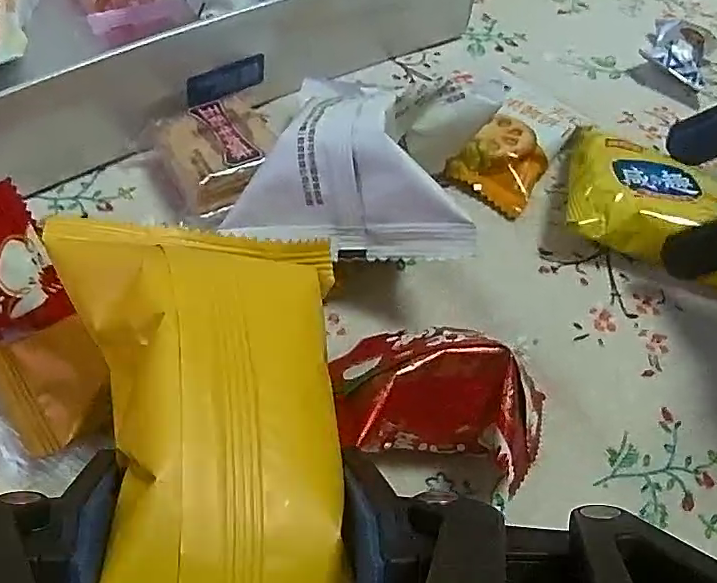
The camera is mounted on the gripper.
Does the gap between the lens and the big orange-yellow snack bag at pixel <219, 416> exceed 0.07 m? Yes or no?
yes
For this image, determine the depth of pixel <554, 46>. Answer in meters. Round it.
Its depth is about 0.34 m.
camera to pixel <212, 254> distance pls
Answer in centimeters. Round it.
Around 15 cm.
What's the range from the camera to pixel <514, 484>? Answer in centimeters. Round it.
The camera is 19 cm from pixel <514, 484>.
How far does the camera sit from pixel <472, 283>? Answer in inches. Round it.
Looks like 9 in.
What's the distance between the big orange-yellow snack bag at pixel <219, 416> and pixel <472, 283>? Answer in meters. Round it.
Just about 0.13 m.
